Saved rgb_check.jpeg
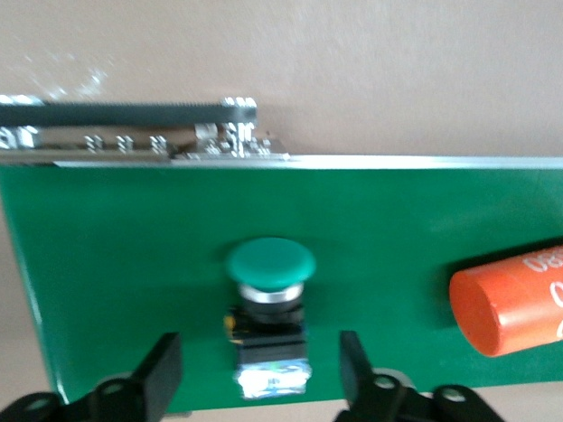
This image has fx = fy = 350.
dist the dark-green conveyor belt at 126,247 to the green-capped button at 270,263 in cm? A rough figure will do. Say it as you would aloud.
Seven centimetres
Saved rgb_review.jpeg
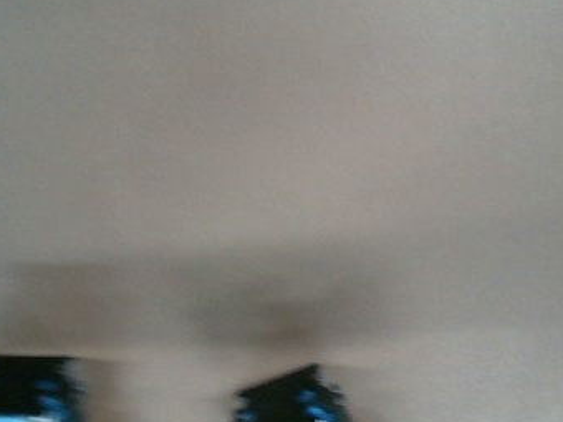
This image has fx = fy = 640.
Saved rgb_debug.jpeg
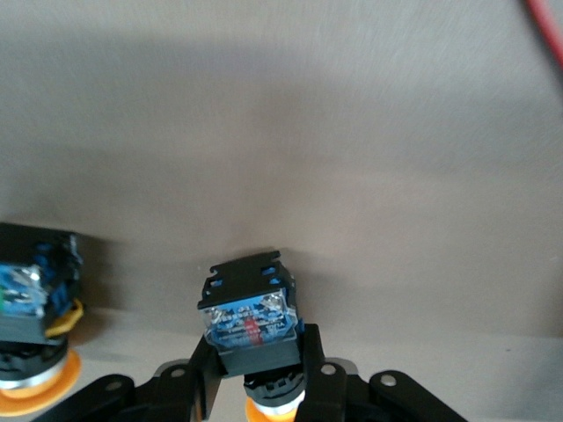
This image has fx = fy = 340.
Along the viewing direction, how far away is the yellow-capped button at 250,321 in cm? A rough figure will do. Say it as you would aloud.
Fourteen centimetres
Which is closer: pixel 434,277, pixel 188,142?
Pixel 188,142
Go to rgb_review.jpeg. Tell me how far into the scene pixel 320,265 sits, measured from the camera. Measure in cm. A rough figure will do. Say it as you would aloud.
Twenty centimetres
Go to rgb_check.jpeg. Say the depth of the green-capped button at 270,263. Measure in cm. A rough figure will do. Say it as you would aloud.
Seventeen centimetres
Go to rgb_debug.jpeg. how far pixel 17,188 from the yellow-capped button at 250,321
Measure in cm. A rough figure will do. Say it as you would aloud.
Eleven centimetres
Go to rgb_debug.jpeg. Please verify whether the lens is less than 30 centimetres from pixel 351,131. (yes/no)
Yes
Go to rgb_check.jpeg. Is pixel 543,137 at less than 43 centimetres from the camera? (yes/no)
Yes
